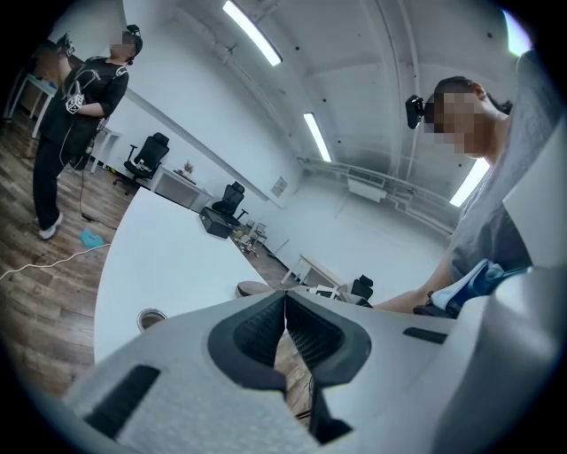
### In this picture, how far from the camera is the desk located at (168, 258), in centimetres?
roughly 33 centimetres

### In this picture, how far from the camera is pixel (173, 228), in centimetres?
roughly 48 centimetres

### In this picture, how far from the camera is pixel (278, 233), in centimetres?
roughly 431 centimetres

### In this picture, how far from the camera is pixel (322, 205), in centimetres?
roughly 392 centimetres

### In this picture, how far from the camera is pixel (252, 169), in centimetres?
roughly 339 centimetres

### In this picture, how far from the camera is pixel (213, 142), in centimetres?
roughly 247 centimetres

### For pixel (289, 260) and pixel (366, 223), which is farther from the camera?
pixel (289, 260)

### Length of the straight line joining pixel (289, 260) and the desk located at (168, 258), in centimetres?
roughly 362 centimetres

